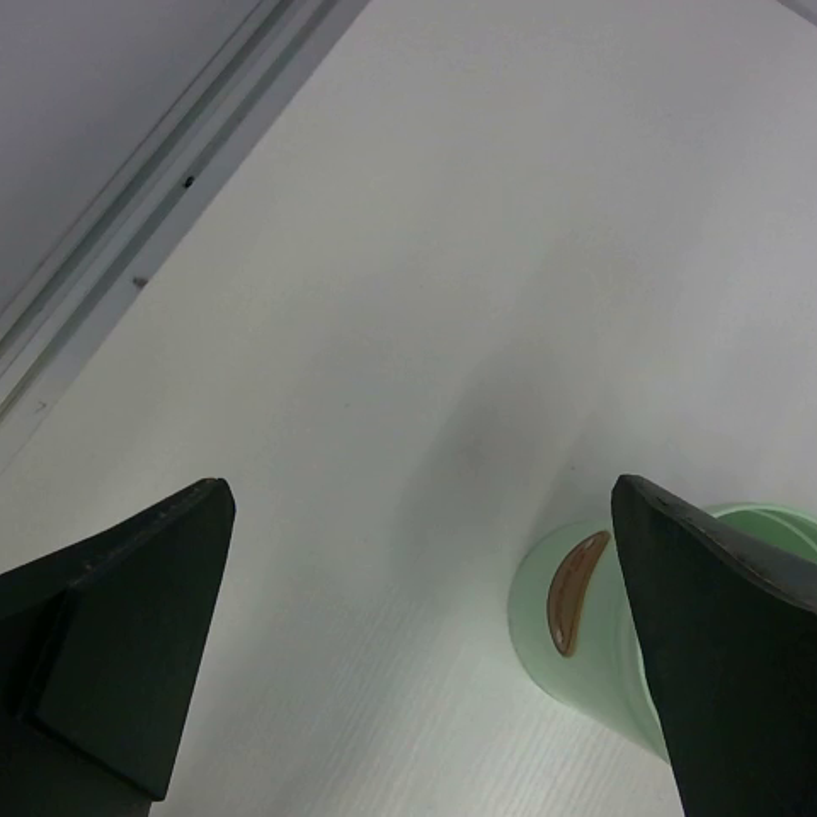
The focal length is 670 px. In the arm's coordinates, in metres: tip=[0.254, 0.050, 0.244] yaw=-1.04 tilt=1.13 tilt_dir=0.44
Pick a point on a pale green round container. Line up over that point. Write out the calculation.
Pale green round container: pixel (598, 679)
Where the gripper would land: (352, 548)
Offset right in the image ≈ 0.089 m
Offset up in the image ≈ -0.057 m
Image right, in the arm's axes = (cos(yaw), sin(yaw)) = (cos(-1.04), sin(-1.04)) = (0.506, -0.862)
Image up, in the arm's axes = (-sin(yaw), cos(yaw)) = (0.862, 0.506)
Move = offset right · image right + offset up · image up = 0.089 · (0.506, -0.862) + (-0.057) · (0.862, 0.506) = (-0.004, -0.106) m
Target = tip + move = (0.254, 0.050) + (-0.004, -0.106) = (0.250, -0.056) m
Distance to move = √((-0.004)² + (-0.106)²) = 0.106 m
Lined up to begin with (within 0.02 m)? 0.106 ≥ 0.02, so no
